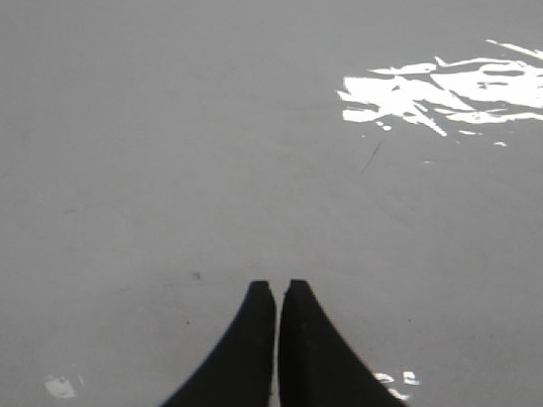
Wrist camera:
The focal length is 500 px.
[request] Which is more close to camera, pixel (47, 62) or pixel (234, 388)?
[reply] Pixel (234, 388).
[request] Tell me how far into the scene pixel (47, 402) sits, measured from the camera. I need it in m.
[reply] I'd say 0.197 meters.
[request] Estimate the camera's range to pixel (408, 45). I need it in m.
[reply] 0.225 meters.
[request] pixel (151, 58) further from lens than pixel (195, 265)
True or false?
[reply] true
[request] How far into the scene is pixel (228, 87), counting from the camera, in m?
[reply] I'd estimate 0.230 meters.
[request] Pixel (408, 45) is how far from pixel (234, 388), in m?
[reply] They're about 0.193 meters apart.
[request] What is the direct line distance between pixel (228, 87) and pixel (195, 265), in m?
[reply] It's about 0.084 meters.
